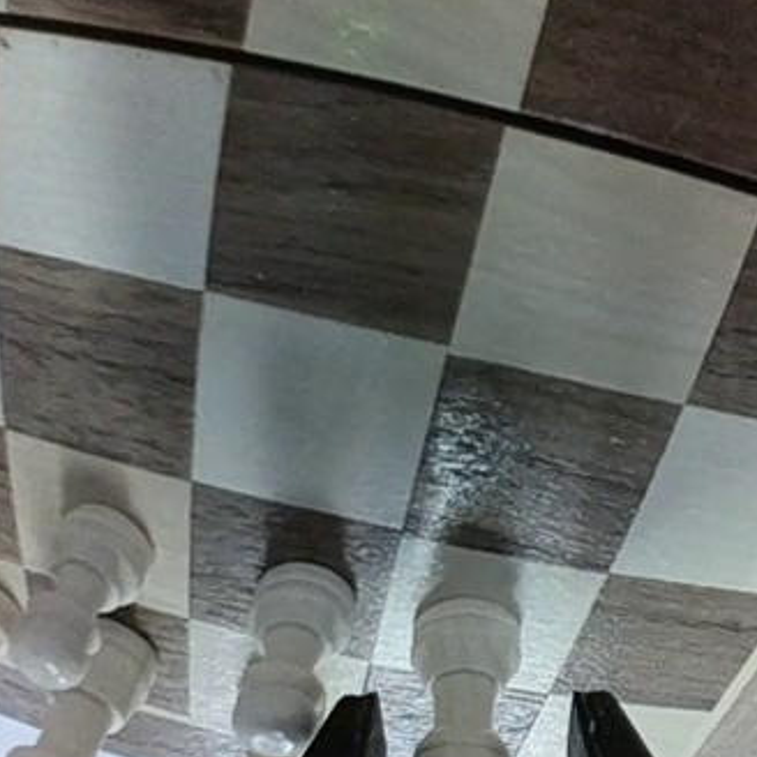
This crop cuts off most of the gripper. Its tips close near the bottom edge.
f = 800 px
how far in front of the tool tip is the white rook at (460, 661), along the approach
About 0.5 in, forward only.
